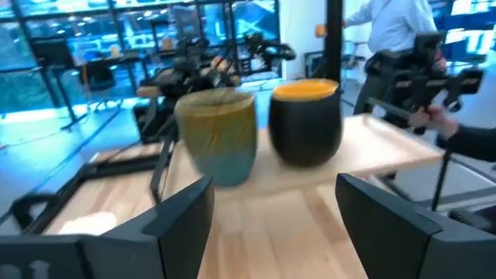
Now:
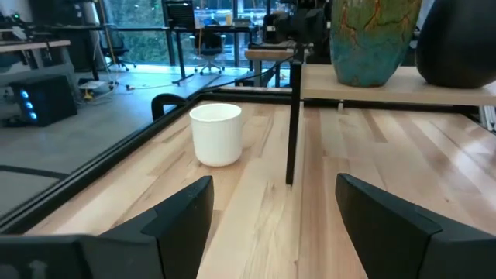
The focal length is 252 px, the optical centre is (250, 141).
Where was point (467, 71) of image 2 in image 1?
[310, 158]
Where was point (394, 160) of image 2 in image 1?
[282, 220]
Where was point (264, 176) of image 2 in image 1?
out of view
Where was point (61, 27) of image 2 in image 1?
out of view
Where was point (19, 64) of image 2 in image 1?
out of view
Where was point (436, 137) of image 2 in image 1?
hidden
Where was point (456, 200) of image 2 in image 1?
[333, 256]
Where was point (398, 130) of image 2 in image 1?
hidden
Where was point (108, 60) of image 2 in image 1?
out of view
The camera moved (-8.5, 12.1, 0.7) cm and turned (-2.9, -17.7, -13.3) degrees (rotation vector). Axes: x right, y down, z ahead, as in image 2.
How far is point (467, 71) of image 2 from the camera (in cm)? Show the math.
In image 1: (310, 158)
Lens distortion: small
With the camera's turn undone = (310, 158) rotated by (2.9, 17.7, 13.3) degrees = (396, 172)
Disparity in y = 172 - 71 = 101 px
Pixels from centre = 172 - 141 = 31 px
Depth = (focal length · move down - pixels from centre · move ahead) / disparity = (252 · 12.1 - 31 · 0.7) / 101 = (3049.2 - 21.7) / 101 = 3027.5 / 101 = 30.0 cm
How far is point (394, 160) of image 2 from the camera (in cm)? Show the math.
In image 1: (282, 220)
Lens distortion: small
With the camera's turn undone = (282, 220) rotated by (2.9, 17.7, 13.3) degrees = (345, 227)
Disparity in y = 227 - 160 = 67 px
Pixels from centre = 227 - 141 = 86 px
Depth = (focal length · move down - pixels from centre · move ahead) / disparity = (252 · 12.1 - 86 · 0.7) / 67 = (3049.2 - 60.2) / 67 = 2989 / 67 = 44.6 cm
